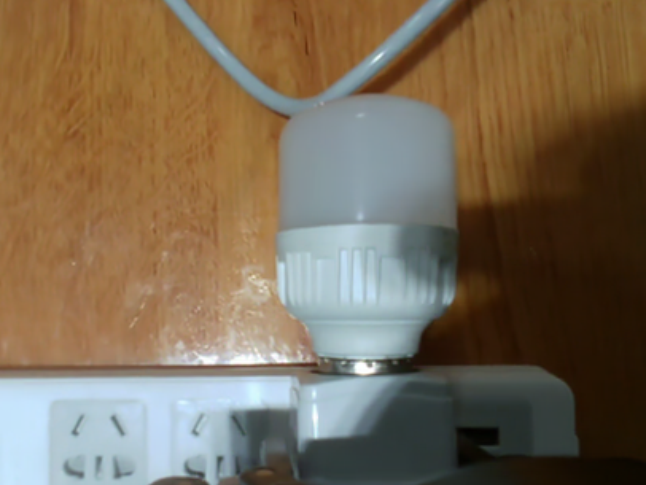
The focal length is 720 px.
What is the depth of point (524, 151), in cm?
26.6
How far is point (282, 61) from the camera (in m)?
0.28
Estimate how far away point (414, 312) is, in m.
0.17
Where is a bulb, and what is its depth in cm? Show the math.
Position in the image: (368, 237)
Edges: (366, 96), (366, 358)
Apparent span = 358 − 96 = 262 px
Physical span ≈ 6.5 cm
Depth = focal length × physical span / apparent span = 720 × 6.5 / 262 = 17.9 cm
